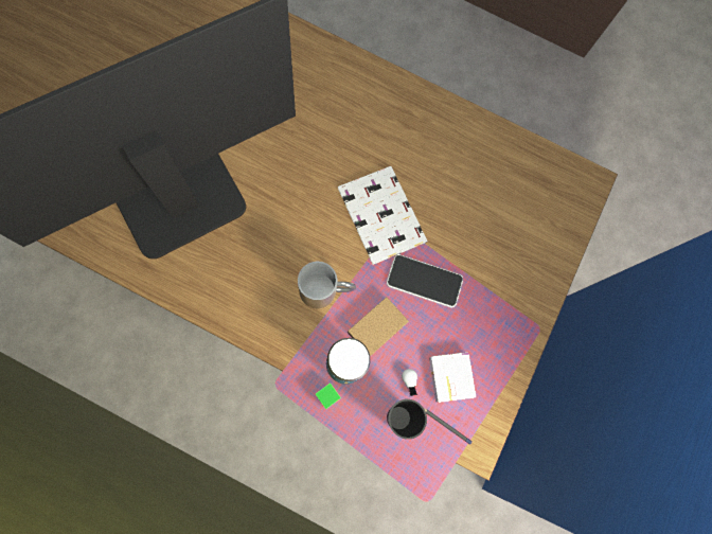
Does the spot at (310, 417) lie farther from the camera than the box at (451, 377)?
yep

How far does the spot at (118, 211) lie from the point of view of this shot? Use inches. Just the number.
44.1

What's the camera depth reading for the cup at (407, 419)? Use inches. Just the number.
41.6

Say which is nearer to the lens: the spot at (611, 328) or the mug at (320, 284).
mug at (320, 284)

